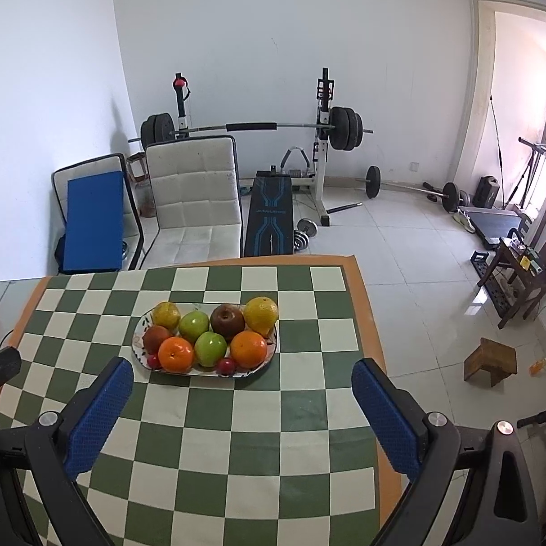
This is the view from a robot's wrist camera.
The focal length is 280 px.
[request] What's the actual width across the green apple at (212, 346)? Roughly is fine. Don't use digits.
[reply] six centimetres
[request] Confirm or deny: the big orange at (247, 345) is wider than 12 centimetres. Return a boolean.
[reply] false
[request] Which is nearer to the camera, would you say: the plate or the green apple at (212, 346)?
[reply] the green apple
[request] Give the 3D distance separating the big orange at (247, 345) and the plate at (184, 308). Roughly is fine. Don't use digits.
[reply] eighteen centimetres
